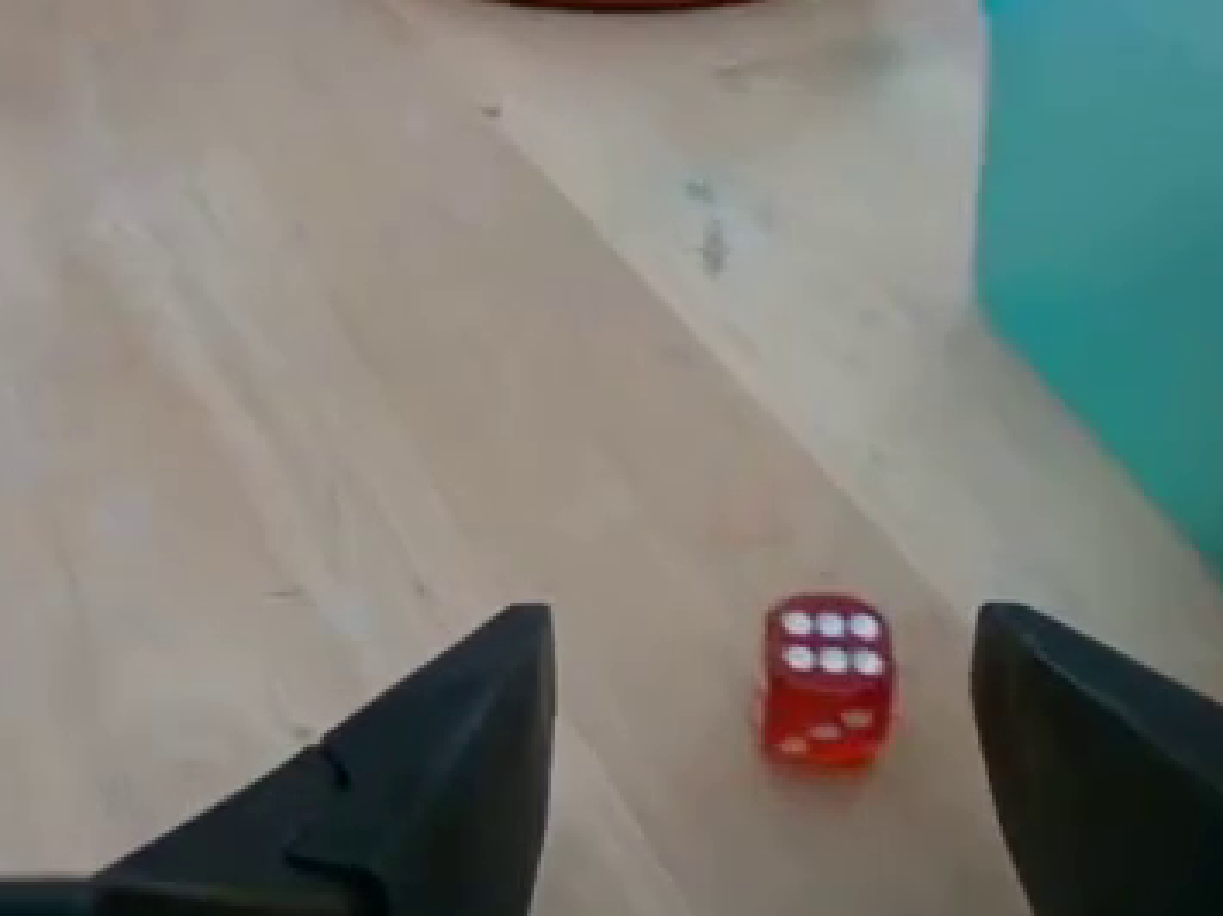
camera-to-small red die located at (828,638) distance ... 12 centimeters
